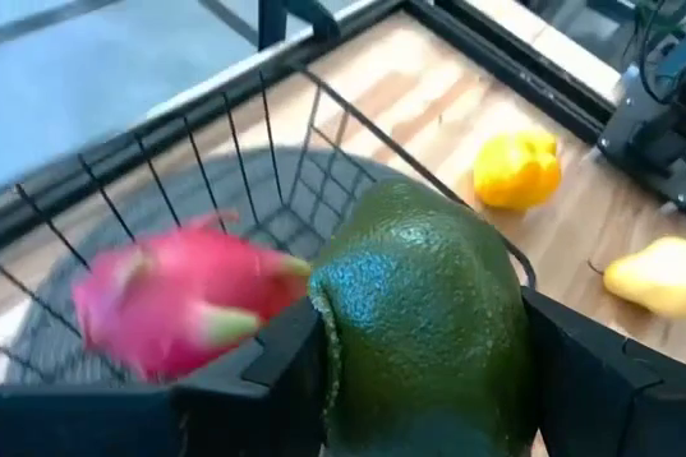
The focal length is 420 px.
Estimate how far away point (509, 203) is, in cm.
40.3
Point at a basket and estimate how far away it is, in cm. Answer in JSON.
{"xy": [291, 183], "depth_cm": 37.5}
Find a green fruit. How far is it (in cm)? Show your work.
Position in the image: (415, 299)
Edges: (328, 330), (524, 312)
Span in pixels = √((524 − 328)² + (330 − 312)²) = 197 px
Actual span ≈ 4.2 cm
Distance = focal length × actual span / span in pixels = 420 × 4.2 / 197 = 9.0 cm
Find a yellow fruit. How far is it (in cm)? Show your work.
Position in the image: (518, 174)
Edges: (473, 171), (560, 171)
Span in pixels = 560 − 473 = 87 px
Actual span ≈ 8.1 cm
Distance = focal length × actual span / span in pixels = 420 × 8.1 / 87 = 39.1 cm
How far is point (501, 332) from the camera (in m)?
0.083
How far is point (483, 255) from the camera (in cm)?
8.8
